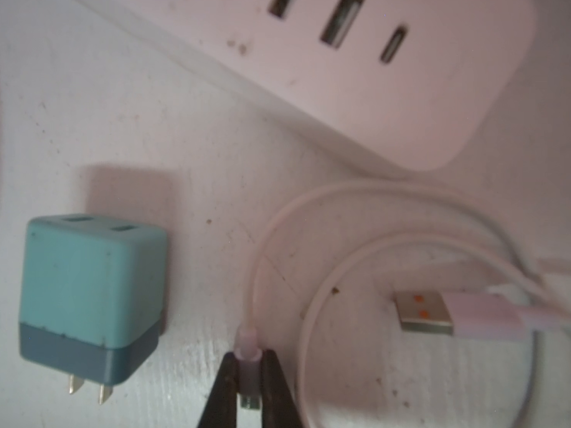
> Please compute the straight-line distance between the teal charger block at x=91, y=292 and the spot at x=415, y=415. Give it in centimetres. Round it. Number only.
11
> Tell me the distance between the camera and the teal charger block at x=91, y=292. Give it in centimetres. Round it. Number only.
7
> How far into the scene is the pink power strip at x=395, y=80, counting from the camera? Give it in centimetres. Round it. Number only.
6
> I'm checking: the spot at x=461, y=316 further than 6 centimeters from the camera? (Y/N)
Y
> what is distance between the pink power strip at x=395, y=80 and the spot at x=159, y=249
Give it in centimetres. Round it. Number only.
8
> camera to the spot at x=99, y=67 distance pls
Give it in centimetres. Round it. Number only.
9
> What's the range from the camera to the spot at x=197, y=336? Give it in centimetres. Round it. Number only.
10
